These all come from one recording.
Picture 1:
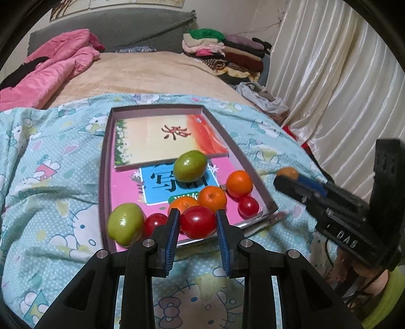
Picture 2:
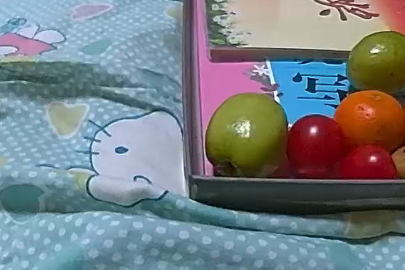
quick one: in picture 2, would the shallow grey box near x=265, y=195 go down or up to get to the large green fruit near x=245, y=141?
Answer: Up
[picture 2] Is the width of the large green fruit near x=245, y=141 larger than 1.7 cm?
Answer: Yes
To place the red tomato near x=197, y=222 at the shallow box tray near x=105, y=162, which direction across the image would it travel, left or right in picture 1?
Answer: Left
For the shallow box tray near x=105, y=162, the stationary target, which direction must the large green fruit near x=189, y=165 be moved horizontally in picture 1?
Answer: Left
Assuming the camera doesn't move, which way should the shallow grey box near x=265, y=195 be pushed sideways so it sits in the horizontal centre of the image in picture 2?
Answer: Left
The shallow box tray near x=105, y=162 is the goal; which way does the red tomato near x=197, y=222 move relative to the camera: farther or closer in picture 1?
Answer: Farther
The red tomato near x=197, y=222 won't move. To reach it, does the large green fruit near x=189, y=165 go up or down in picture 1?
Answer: Down
